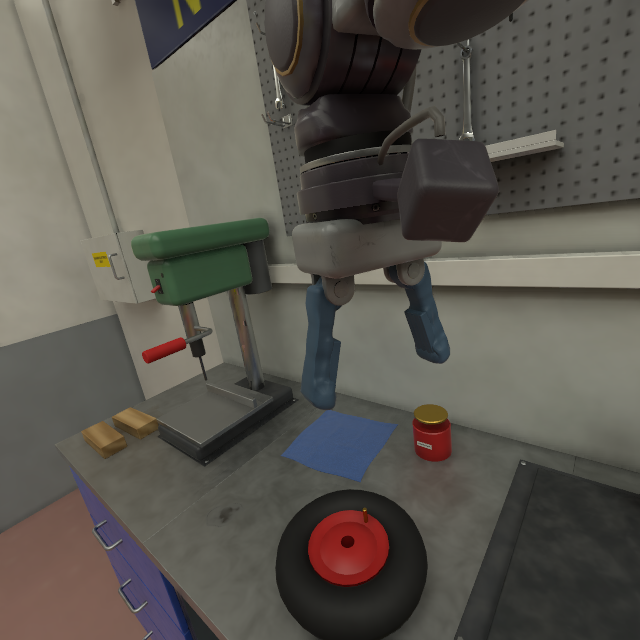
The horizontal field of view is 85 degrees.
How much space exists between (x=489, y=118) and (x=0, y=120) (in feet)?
8.281

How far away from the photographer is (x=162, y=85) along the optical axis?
1.291m

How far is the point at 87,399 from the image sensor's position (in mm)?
2333

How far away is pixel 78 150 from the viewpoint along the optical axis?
1.992m

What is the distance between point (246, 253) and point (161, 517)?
28.91 inches

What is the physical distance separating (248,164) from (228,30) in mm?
362

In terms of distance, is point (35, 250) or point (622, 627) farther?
point (35, 250)

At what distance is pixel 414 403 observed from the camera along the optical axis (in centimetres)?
102.0

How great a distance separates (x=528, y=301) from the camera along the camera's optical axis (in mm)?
745

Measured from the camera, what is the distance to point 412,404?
3.367 feet

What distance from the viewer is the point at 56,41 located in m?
1.667

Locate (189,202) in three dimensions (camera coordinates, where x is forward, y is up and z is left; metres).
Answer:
(1.418, 0.479, 0.532)

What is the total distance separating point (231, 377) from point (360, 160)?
1414 millimetres

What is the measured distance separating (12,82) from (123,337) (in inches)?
61.98

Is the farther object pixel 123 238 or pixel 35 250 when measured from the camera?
pixel 35 250

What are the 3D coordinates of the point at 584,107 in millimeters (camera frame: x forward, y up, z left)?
(579, 354, -440)

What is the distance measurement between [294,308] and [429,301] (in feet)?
3.323

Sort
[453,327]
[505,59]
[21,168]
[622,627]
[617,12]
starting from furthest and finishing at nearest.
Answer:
[21,168], [453,327], [505,59], [617,12], [622,627]

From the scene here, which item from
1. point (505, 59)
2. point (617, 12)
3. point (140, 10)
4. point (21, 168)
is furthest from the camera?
point (21, 168)

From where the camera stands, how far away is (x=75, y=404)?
89.84 inches

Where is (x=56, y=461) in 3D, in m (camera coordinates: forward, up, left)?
(2.227, -0.906, 1.687)

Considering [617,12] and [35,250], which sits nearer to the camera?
[617,12]

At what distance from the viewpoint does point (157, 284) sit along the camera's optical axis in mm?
947
